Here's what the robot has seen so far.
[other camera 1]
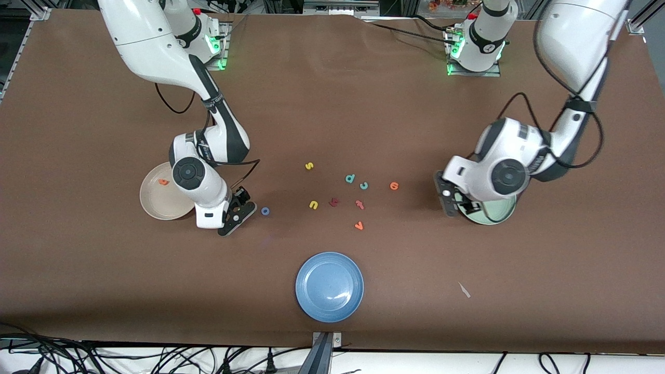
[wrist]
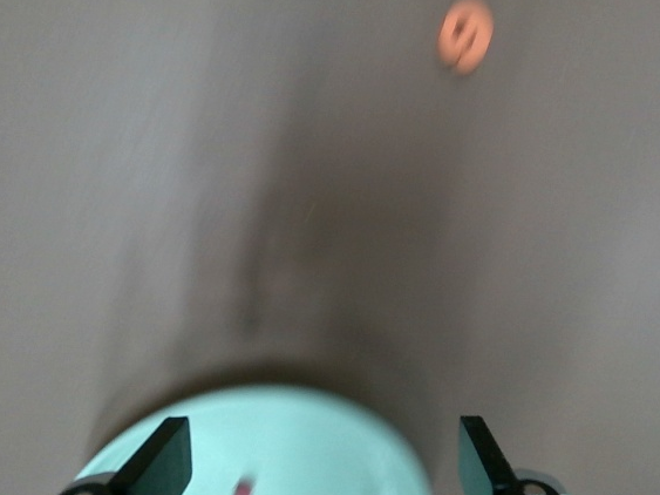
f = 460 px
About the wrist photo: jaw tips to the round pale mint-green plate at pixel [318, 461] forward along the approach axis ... 7.8 cm
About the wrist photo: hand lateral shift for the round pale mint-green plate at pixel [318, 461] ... left: 1.0 cm
